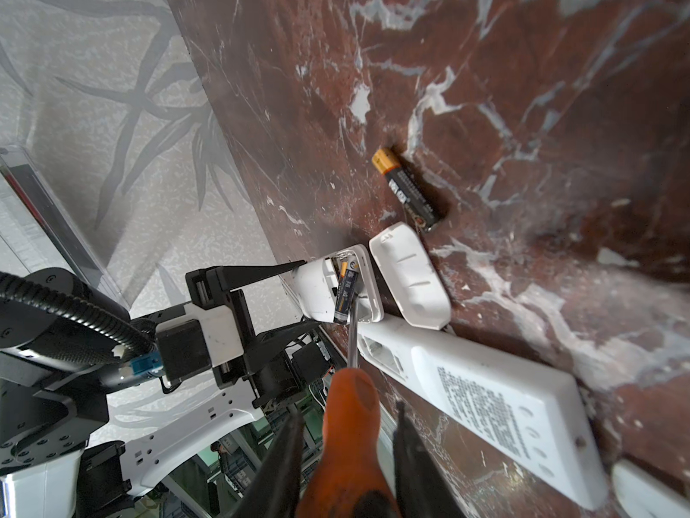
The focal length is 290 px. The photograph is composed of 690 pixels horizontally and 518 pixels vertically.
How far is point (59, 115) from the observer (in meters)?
0.530

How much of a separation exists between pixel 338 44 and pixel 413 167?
0.069 metres

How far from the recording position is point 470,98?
9.5 centimetres

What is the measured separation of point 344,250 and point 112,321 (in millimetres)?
147

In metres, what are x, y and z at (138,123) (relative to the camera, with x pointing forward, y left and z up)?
(0.585, 0.413, 0.253)

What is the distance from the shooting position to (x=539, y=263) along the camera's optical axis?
3.85 inches

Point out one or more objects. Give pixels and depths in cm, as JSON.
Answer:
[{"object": "orange-handled screwdriver", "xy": [348, 425], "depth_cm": 8.3}, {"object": "white plastic lid", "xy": [409, 278], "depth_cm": 17.3}]

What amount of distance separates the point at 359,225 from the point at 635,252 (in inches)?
6.03

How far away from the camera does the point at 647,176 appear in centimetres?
6.6

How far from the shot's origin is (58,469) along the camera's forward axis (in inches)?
11.04

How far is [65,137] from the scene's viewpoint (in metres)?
0.542

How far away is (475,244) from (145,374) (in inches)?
7.90

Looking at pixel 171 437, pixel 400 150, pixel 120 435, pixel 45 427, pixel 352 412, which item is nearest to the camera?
pixel 352 412

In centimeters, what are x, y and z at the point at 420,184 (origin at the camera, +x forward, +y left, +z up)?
(13.4, -3.5, 3.2)

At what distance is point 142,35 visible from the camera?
1.806 feet

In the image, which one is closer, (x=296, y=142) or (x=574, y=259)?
(x=574, y=259)

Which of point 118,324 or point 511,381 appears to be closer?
point 511,381

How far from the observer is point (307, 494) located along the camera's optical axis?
6.2 centimetres
